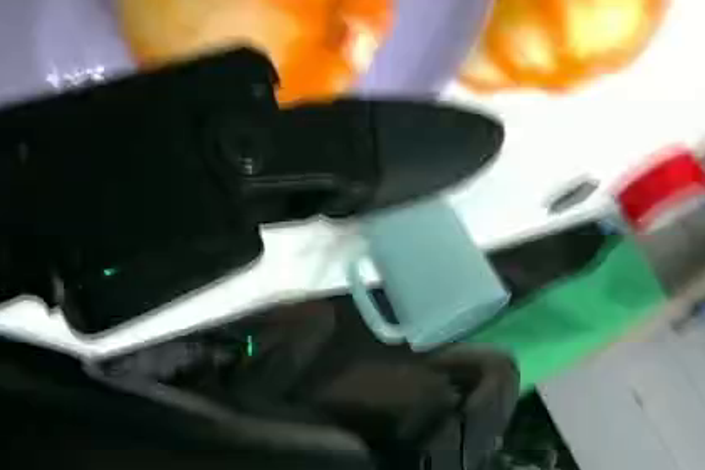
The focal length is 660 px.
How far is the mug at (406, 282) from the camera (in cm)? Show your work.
Physical size ≈ 9.3 cm
Endpoints: (359, 313), (472, 241)
Apparent size = √((472 − 359)² + (313 − 241)²) = 134 px
Distance = focal length × physical size ÷ apparent size = 660 × 9.3 ÷ 134 = 45.8 cm
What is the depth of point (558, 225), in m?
0.724
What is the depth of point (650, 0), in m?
0.303
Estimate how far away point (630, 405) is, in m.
2.504
